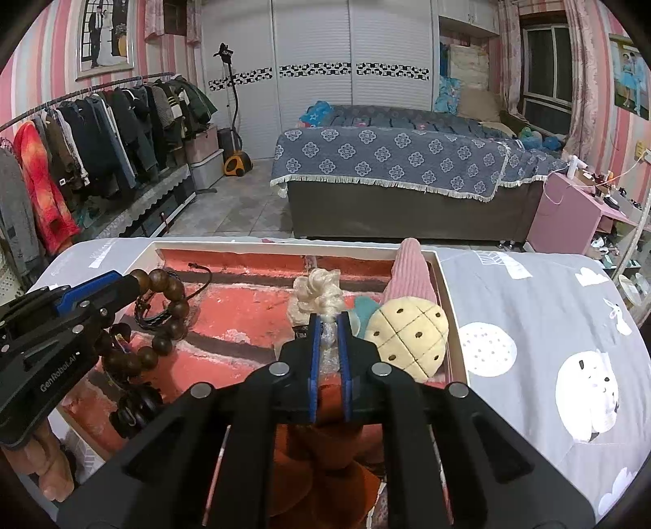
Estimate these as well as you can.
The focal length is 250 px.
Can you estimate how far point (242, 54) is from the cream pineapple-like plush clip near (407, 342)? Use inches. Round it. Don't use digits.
one hundred forty-one inches
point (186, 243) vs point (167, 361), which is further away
point (186, 243)
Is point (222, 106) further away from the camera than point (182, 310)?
yes
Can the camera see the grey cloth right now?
yes
